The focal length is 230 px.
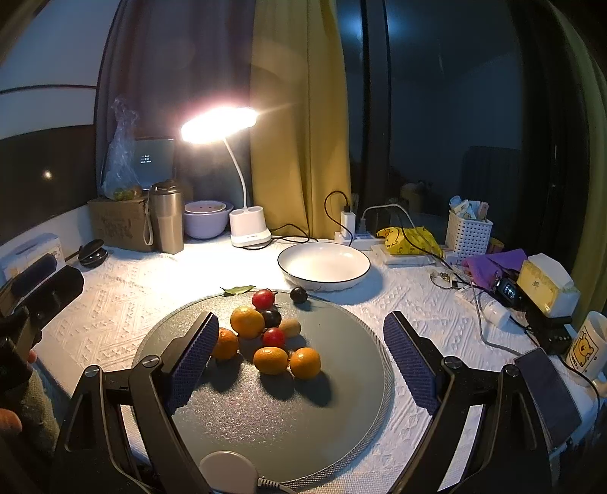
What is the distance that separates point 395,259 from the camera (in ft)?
1.57

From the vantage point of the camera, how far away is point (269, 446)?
149 mm

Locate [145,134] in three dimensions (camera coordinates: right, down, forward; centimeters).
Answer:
(-48.6, -35.4, 54.6)

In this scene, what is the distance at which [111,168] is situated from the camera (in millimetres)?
448

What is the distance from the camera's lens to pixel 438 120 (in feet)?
1.75

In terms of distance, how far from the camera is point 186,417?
0.538 ft

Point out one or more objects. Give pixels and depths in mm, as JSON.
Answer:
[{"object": "white basket", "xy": [469, 236], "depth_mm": 443}, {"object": "lit desk lamp", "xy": [249, 228], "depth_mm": 600}, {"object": "round grey mat", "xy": [266, 418], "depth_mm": 178}, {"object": "green leaf", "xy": [237, 290], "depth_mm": 389}, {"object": "empty white bowl", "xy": [323, 265], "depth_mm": 476}]

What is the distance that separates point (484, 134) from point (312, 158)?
617 mm

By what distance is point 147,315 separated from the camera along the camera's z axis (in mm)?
299

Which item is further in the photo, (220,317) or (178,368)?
(220,317)

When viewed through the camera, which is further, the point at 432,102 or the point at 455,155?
the point at 455,155

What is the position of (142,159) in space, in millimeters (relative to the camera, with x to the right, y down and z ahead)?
(-471, -265, 543)

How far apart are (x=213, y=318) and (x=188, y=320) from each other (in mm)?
243

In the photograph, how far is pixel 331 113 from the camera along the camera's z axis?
0.48m

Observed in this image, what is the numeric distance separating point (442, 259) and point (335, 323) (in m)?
0.31

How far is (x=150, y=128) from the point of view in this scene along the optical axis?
54.1 cm

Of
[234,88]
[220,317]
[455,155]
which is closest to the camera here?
[220,317]

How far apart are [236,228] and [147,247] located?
0.790ft
